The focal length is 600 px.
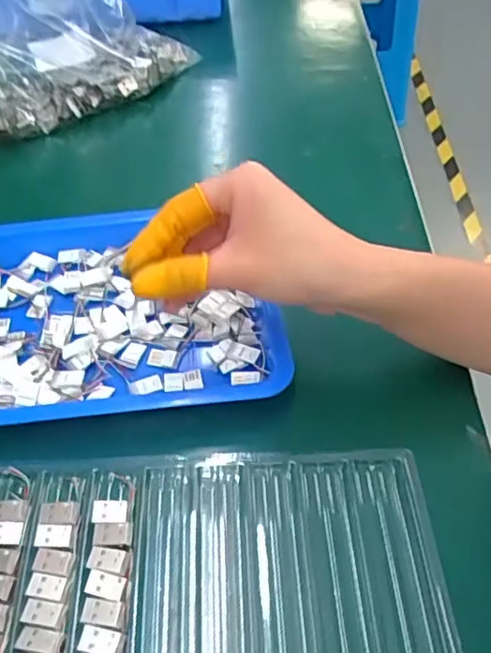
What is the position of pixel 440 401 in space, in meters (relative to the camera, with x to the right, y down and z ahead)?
(0.116, 0.046, 0.362)

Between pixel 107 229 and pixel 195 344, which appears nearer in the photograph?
pixel 195 344

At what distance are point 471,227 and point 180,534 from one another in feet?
5.243

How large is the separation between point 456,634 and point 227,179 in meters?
0.248

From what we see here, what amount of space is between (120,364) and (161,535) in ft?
0.375

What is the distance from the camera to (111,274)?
0.421 m

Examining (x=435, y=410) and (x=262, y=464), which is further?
(x=435, y=410)

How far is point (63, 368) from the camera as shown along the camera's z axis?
36.7 centimetres

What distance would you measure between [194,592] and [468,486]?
15.6 cm

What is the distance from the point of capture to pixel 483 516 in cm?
30.9

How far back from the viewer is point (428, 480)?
12.72 inches

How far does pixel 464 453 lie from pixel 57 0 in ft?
1.853

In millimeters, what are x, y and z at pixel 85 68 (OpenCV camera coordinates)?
(-157, -251, 596)

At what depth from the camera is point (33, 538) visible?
296 millimetres

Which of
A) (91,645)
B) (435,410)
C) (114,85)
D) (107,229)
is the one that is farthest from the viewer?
(114,85)

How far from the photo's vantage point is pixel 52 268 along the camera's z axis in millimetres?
432

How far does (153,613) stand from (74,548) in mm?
52

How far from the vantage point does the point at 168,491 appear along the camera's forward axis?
317 mm

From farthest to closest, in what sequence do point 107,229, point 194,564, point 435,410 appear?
point 107,229
point 435,410
point 194,564

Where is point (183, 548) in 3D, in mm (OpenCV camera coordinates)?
(-32, 115, 300)

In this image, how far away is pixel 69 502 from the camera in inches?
12.05

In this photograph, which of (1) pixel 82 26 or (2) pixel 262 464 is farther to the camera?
(1) pixel 82 26

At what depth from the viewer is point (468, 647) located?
27.3 cm
